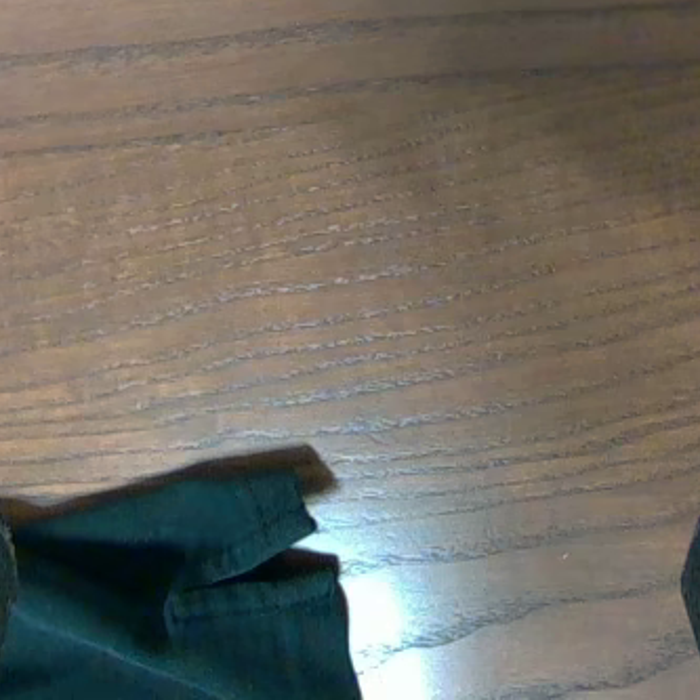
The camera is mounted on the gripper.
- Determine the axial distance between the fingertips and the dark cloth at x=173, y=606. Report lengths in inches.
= 3.3
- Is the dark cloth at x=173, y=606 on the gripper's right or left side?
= left
